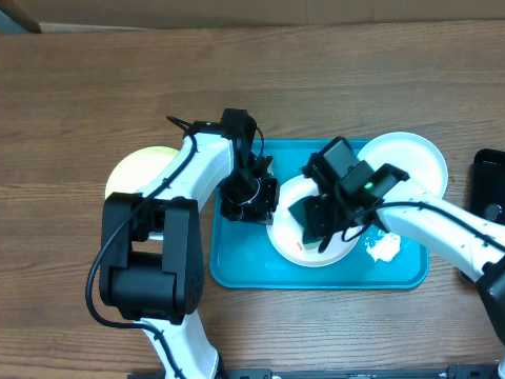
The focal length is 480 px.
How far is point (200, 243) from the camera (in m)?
0.522
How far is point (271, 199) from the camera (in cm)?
81.3
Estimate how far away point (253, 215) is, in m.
0.833
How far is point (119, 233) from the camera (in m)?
0.489
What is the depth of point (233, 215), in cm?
82.7
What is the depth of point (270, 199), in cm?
81.4
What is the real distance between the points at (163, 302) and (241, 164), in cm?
27.5
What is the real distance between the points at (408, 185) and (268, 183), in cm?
31.1
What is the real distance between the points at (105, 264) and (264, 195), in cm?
35.9
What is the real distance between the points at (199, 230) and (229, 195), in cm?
27.3
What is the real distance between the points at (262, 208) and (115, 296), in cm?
34.2
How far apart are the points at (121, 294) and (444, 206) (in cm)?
36.0
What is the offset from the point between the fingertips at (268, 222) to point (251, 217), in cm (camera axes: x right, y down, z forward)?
-2.0, -1.5, -8.0
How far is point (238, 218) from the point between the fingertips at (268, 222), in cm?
9.2
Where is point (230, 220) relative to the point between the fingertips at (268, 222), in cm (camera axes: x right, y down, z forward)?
-5.8, -0.9, -7.2
